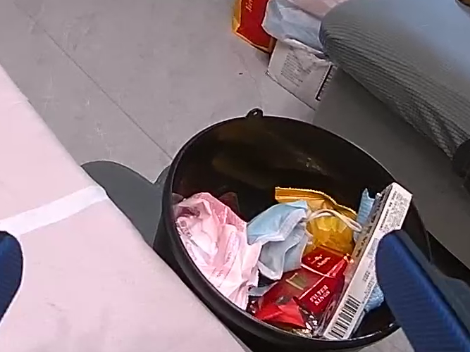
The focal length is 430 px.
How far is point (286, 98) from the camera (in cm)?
113.1
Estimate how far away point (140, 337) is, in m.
0.214
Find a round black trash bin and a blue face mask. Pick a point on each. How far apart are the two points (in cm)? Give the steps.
Round black trash bin: at (249, 157), depth ≈ 39.3 cm
Blue face mask: at (281, 227), depth ≈ 35.2 cm
Gap in the image plane ≈ 6.1 cm
Depth gap = 39.3 - 35.2 = 4.1 cm
Straight-line distance = √(gap in the image plane² + depth gap²) = √(6.1² + 4.1²) = 7.3 cm
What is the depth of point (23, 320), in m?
0.203
